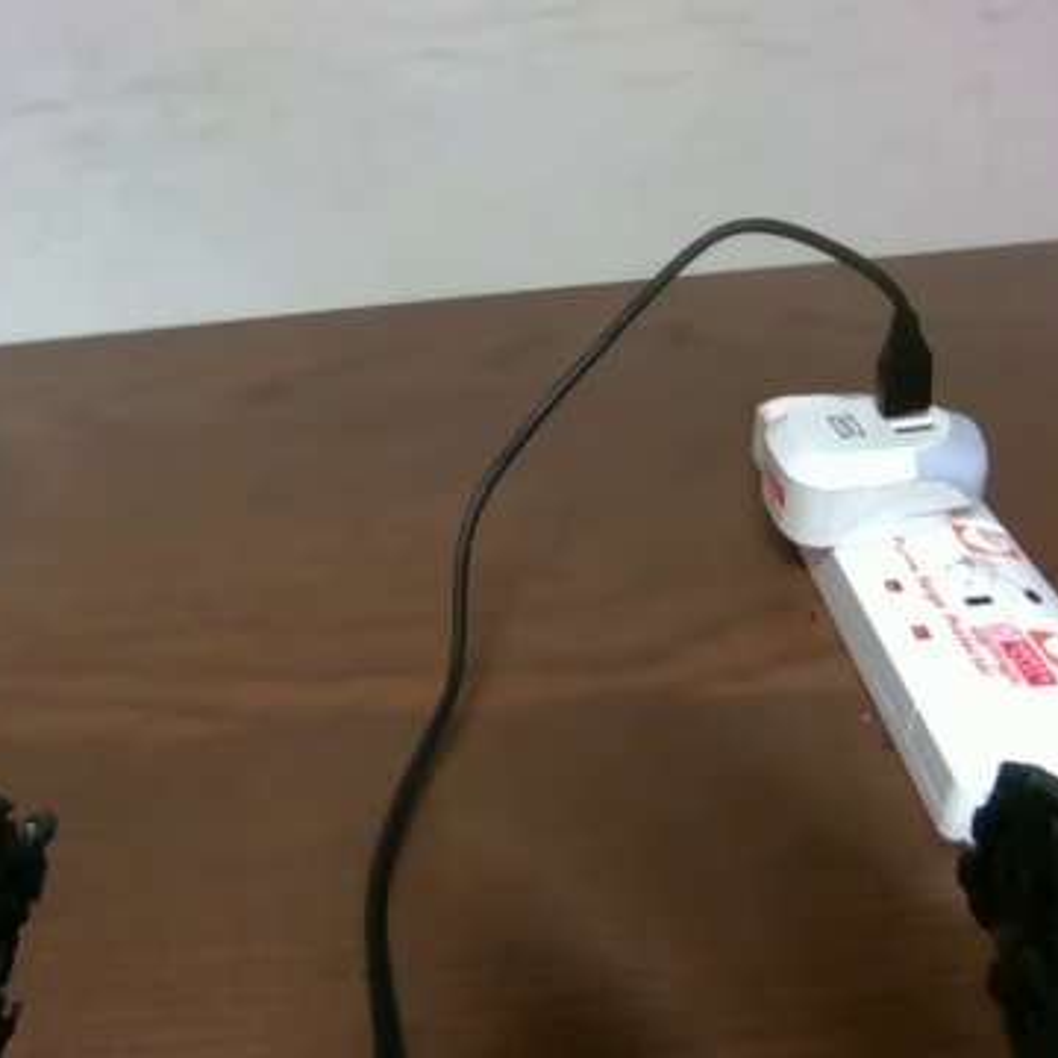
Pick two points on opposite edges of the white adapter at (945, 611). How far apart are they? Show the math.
Physical span ~ 6.7 cm
Endpoints: (855, 659), (1032, 566)
Span in pixels = sqrt((1032 - 855)**2 + (659 - 566)**2) = 200 px
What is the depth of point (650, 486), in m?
0.412
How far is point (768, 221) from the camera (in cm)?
57.1
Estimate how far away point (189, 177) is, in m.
0.556
